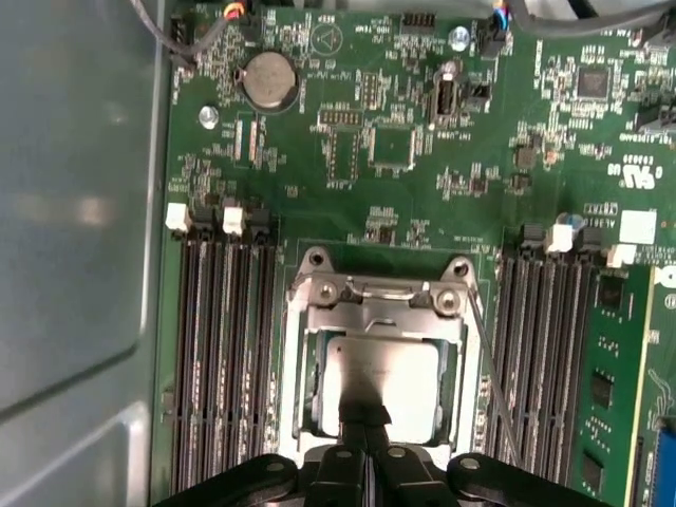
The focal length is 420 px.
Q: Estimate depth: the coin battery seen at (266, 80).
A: 6.2 inches
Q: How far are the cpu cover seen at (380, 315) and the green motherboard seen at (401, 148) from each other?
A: 2.5 inches
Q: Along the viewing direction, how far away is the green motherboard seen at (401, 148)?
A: 6.4 inches
